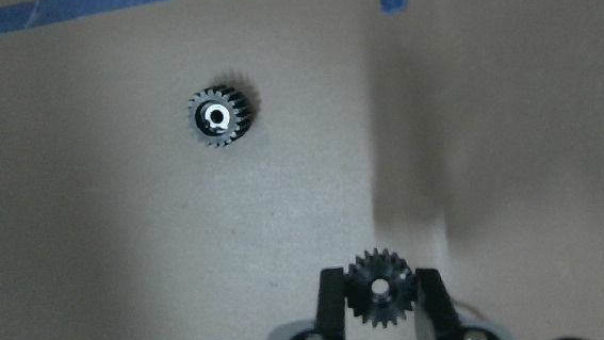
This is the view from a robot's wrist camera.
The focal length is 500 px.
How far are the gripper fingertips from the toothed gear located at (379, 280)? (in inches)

0.3

